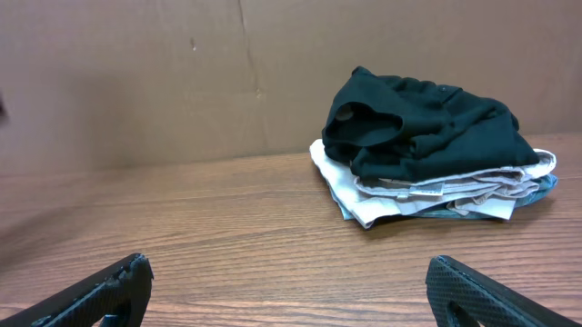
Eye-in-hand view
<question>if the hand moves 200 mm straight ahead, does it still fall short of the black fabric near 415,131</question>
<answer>yes</answer>
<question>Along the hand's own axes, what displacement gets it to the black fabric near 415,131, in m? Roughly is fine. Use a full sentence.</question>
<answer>It's 0.15 m to the right, 0.04 m down and 0.25 m forward.</answer>
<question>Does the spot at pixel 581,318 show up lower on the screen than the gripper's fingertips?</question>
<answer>Yes.</answer>
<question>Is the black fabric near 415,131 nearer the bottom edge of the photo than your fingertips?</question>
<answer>No.</answer>
